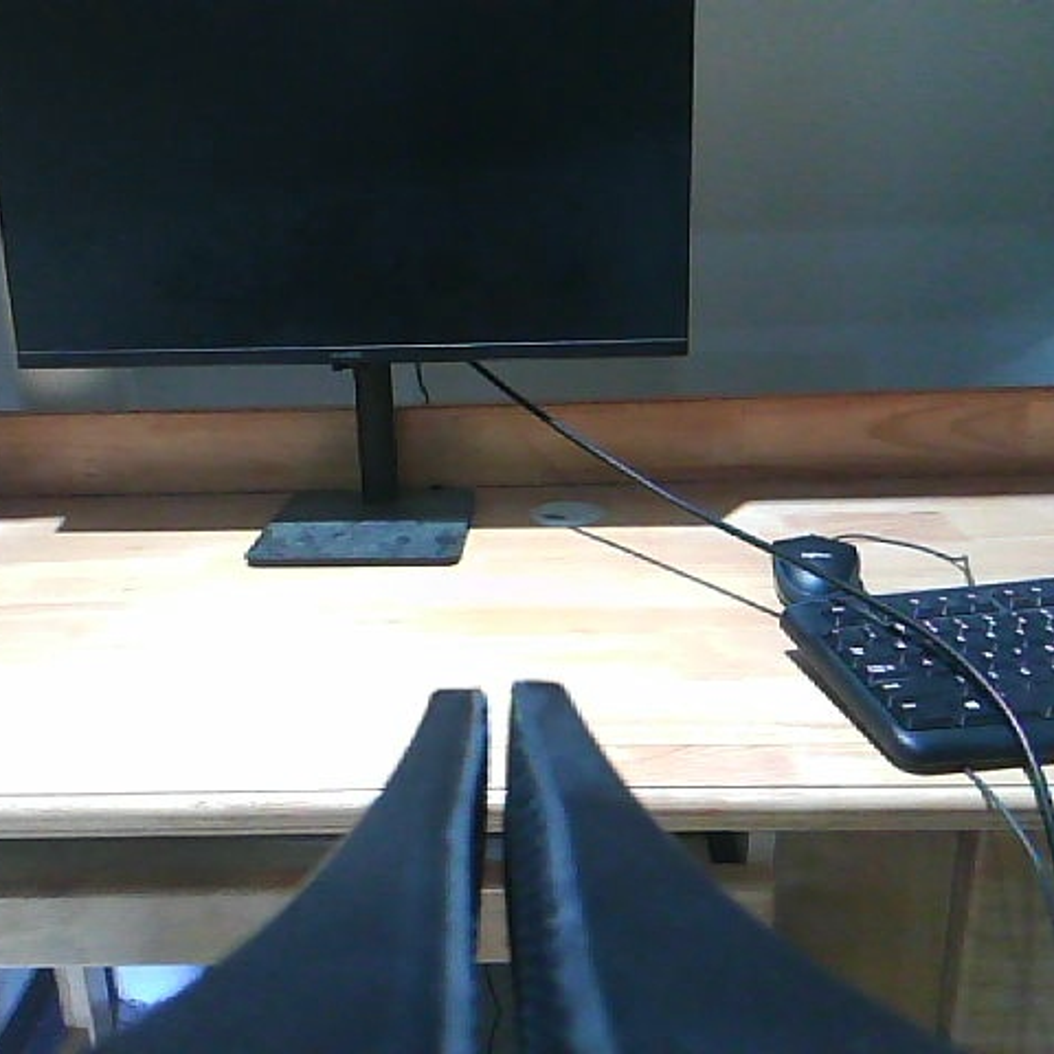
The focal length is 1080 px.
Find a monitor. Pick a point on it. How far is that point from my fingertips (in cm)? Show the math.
Where the fingertips would meet: at (498, 763), depth ≈ 12.0 cm
Monitor: at (330, 178), depth ≈ 83.2 cm
Ahead = object depth - fingertip depth = 83.2 - 12.0 = 71.2 cm
Right of the fingertips ≈ -12.8 cm
Down from the fingertips ≈ -27.0 cm
Distance = √(ahead² + right² + down²) = √(71.2² + (-12.8)² + (-27.0)²) = 77.2 cm
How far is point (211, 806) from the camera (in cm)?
56.1
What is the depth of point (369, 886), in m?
0.078
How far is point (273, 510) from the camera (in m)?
0.991
